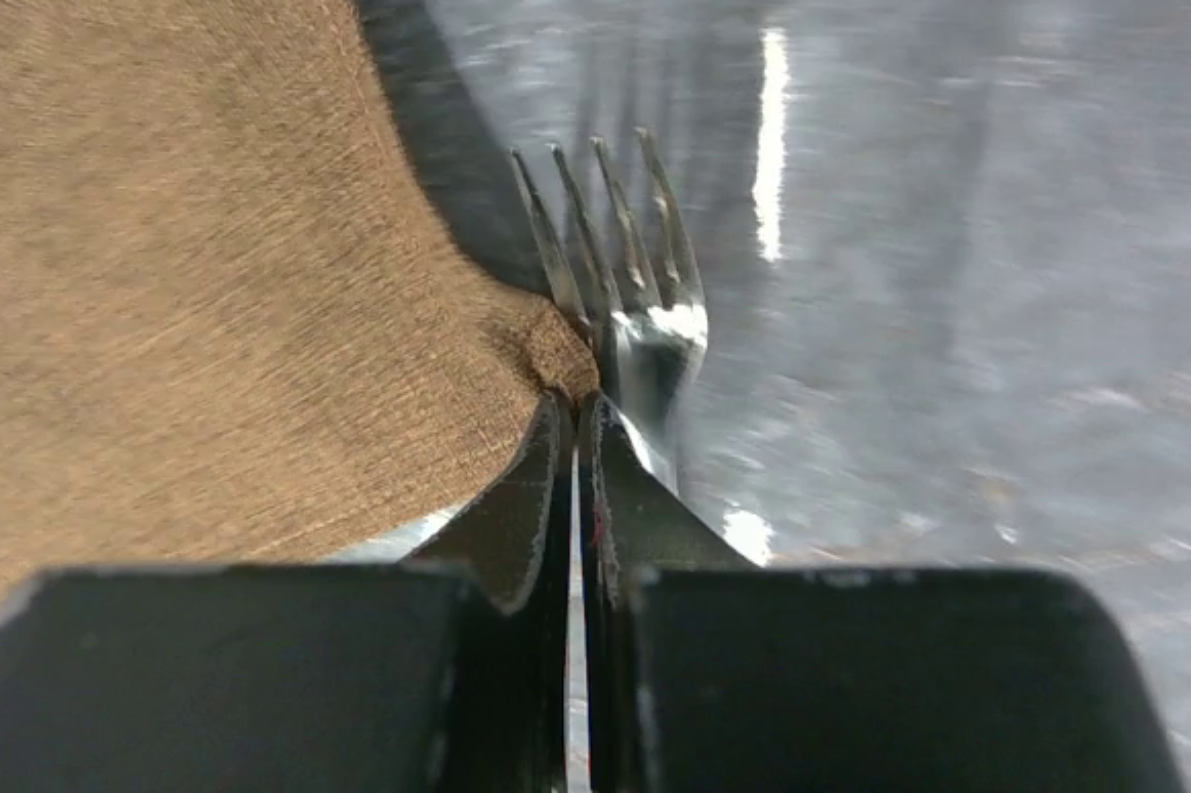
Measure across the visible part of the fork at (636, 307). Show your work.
Real size ≈ 2.5 cm
Edge pixels: (575, 327), (702, 287)
Size in the image = √((702 − 575)² + (327 − 287)²) = 133 px
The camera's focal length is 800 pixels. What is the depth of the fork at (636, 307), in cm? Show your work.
Distance = focal length × real size / size in the image = 800 × 2.5 / 133 = 15.0 cm
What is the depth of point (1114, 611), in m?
0.17
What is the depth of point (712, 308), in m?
0.15
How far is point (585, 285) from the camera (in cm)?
14.9
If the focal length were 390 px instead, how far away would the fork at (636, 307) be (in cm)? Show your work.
Distance = focal length × real size / size in the image = 390 × 2.5 / 133 = 7.3 cm
